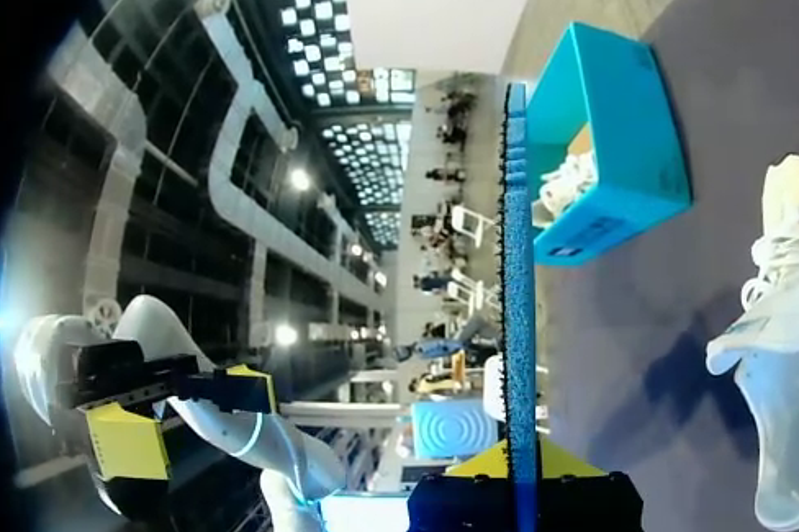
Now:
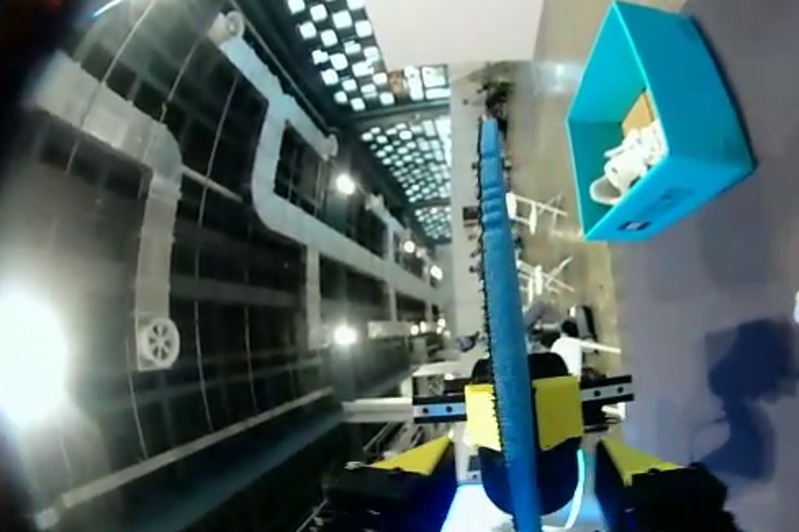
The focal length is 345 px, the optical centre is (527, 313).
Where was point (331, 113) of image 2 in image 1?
[296, 106]
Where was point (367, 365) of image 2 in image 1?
[306, 368]
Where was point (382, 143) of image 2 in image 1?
[341, 142]
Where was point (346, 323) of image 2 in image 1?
[287, 322]
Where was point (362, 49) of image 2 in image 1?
[337, 44]
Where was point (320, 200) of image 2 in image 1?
[273, 193]
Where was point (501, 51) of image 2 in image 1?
[470, 62]
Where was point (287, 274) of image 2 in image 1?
[233, 266]
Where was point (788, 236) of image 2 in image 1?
[722, 274]
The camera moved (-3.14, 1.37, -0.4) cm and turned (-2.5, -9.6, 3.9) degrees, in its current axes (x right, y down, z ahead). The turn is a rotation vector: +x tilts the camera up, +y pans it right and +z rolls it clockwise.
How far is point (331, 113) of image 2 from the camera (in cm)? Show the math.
Same point in image 1: (296, 106)
Lens distortion: too large to triangulate
Estimated depth ≈ 598.0 cm
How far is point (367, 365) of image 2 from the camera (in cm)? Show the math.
Same point in image 1: (306, 368)
Lens distortion: too large to triangulate
Estimated depth ≈ 737.1 cm
